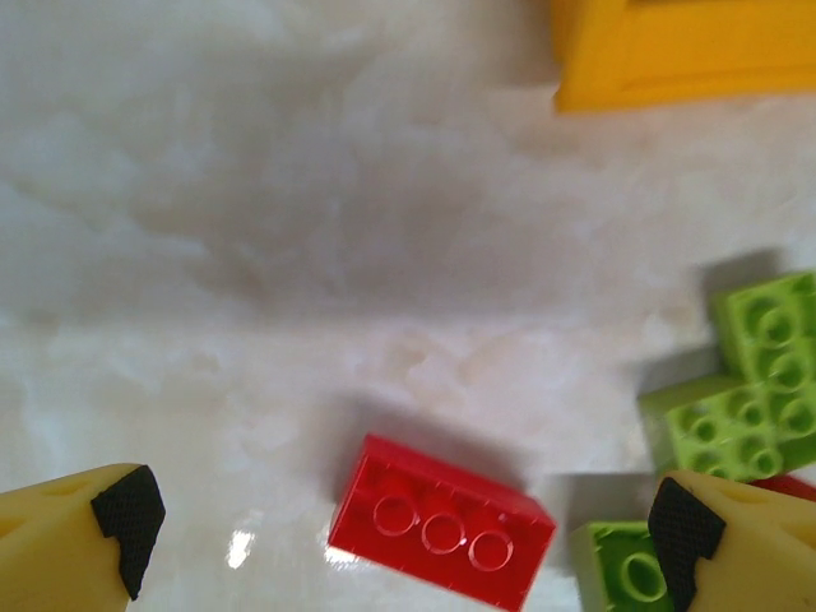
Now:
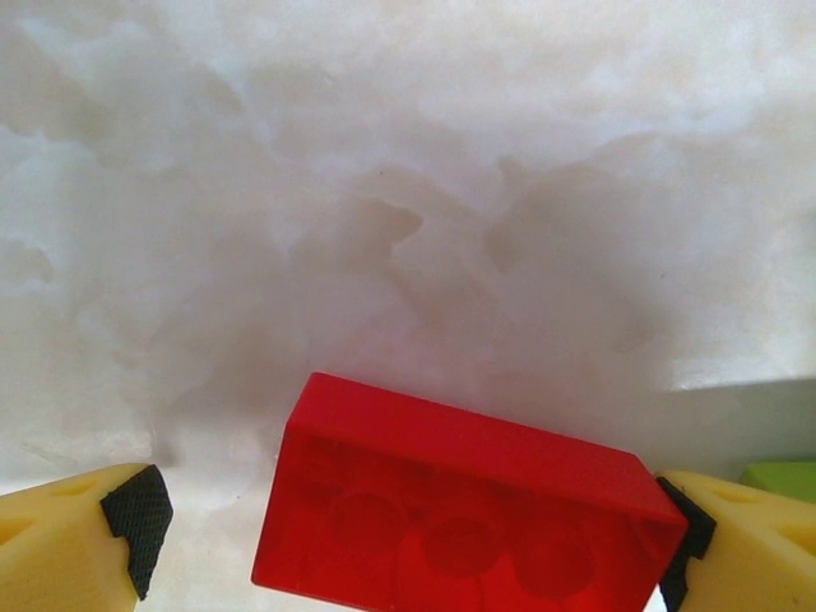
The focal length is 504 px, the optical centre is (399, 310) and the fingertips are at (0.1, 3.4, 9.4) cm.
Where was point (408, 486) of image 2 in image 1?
[415, 495]
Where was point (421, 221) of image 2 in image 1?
[425, 357]
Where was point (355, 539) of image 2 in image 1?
[383, 527]
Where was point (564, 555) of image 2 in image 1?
[490, 543]
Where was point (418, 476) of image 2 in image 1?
[420, 490]
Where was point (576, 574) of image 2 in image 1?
[501, 555]
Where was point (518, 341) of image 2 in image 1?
[473, 425]
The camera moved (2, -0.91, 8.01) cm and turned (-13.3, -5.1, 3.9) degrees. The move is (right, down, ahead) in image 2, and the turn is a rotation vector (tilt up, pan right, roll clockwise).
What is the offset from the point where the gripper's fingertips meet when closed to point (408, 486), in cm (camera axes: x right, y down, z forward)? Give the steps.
In image 1: (415, 495)
Lens distortion: small
Without the rotation = (415, 495) rotated by (13.3, 5.1, -3.9) degrees = (466, 369)
Shift in y = 369 - 486 = -117 px
Pixels from centre = 369 - 310 = 59 px
Depth = (focal length * move down - pixels from centre * move ahead) / shift = (504 * (-0.91) - 59 * 8.01) / (-117) = (-458.64 - 472.59) / (-117) = -931.23 / (-117) = 8.0 cm
Right of the camera = (x - centre x) * depth / focal length = (408 - 399) * 8.0 / 504 = 0.1 cm
Down from the camera = (y - centre y) * depth / focal length = (486 - 310) * 8.0 / 504 = 2.8 cm
From the fingertips = (right, down, depth) - fingertips = (0.1, 2.8, 8.0) - (0.1, 3.4, 9.4) = (0.0, -0.6, -1.4) cm
Between the fingers? maybe
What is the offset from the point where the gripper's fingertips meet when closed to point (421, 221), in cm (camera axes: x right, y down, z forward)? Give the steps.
In image 1: (425, 357)
Lens distortion: small
Without the rotation = (425, 357) rotated by (13.3, 5.1, -3.9) degrees = (470, 236)
Shift in x = 470 - 421 = 49 px
Pixels from centre = 470 - 399 = 71 px
Depth = (focal length * move right - pixels from centre * move ahead) / shift = (504 * 2 - 71 * 8.01) / 49 = (1008 - 568.71) / 49 = 439.29 / 49 = 9.0 cm
Right of the camera = (x - centre x) * depth / focal length = (421 - 399) * 9.0 / 504 = 0.4 cm
Down from the camera = (y - centre y) * depth / focal length = (221 - 310) * 9.0 / 504 = -1.6 cm
From the fingertips = (right, down, depth) - fingertips = (0.4, -1.6, 9.0) - (0.1, 3.4, 9.4) = (0.3, -5.0, -0.4) cm
Between the fingers? no
